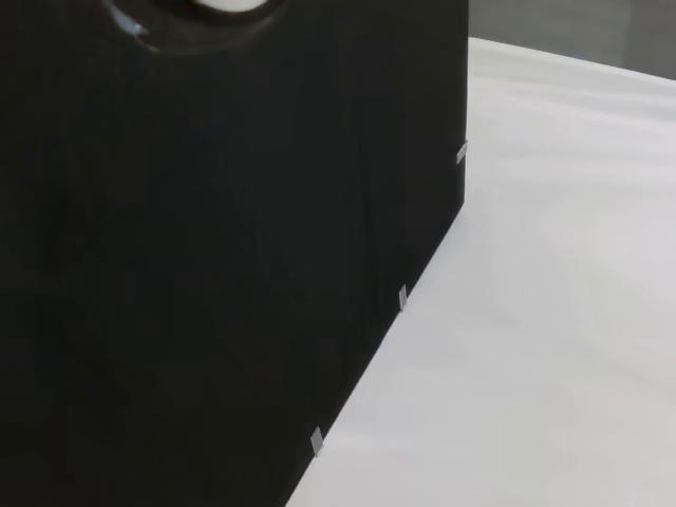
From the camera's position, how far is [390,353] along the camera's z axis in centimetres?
94.0

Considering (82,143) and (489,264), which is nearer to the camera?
(82,143)

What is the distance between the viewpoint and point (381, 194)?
80.9 centimetres

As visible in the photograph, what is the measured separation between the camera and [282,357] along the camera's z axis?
2.238 ft

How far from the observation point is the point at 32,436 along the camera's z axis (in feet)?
1.335

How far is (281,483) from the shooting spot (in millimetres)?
759

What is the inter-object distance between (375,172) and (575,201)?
0.531 metres

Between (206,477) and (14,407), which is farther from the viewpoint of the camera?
(206,477)

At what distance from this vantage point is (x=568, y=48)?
5.325 feet

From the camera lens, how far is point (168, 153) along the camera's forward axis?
451 mm

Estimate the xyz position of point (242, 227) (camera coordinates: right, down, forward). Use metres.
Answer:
(-0.085, -0.023, 0.553)

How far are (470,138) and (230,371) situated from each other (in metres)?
0.857

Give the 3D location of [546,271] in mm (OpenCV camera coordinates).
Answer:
(328, 28, 1035)

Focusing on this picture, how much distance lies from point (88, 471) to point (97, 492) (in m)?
0.024

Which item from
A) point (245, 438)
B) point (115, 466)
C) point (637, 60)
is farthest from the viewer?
point (637, 60)

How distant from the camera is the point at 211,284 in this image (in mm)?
535

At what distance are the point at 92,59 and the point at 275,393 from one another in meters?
0.414

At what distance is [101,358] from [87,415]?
1.61 inches

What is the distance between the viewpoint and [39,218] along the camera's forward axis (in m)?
0.370

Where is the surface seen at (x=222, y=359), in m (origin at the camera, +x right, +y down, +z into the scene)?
(-0.106, 0.094, 0.579)

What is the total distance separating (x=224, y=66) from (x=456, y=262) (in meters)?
0.663

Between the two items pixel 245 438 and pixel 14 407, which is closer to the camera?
pixel 14 407

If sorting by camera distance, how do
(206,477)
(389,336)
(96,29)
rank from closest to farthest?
(96,29)
(206,477)
(389,336)
